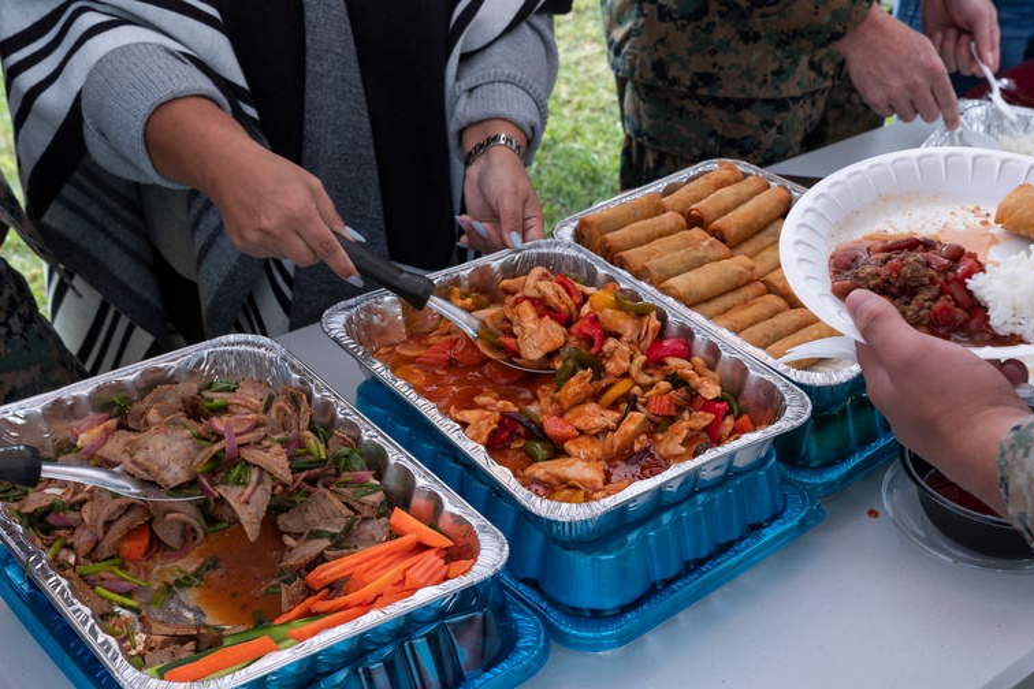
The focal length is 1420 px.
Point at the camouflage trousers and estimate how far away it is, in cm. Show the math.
Location: (729, 126)
Endpoints: (622, 137), (882, 118)
Size in pixels = √((882 − 622)² + (137 − 118)²) = 261 px
True size ≈ 30.0 cm
Distance from the camera = focal length × true size ÷ size in pixels = 1420 × 30.0 ÷ 261 = 163.2 cm
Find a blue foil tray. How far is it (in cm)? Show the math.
Location: (622, 557)
Endpoints: (360, 409), (791, 540)
Size in pixels = √((791 − 360)² + (540 − 409)²) = 450 px
True size ≈ 30.8 cm
Distance from the camera = focal length × true size ÷ size in pixels = 1420 × 30.8 ÷ 450 = 97.2 cm
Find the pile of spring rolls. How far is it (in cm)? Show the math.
Location: (711, 254)
Endpoints: (621, 203), (837, 334)
Size in pixels = √((837 − 621)² + (334 − 203)²) = 253 px
True size ≈ 21.5 cm
Distance from the camera = focal length × true size ÷ size in pixels = 1420 × 21.5 ÷ 253 = 120.7 cm
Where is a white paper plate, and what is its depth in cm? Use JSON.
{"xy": [964, 208], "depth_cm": 112.7}
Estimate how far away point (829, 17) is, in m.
1.457
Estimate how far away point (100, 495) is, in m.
0.912
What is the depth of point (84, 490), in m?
0.918
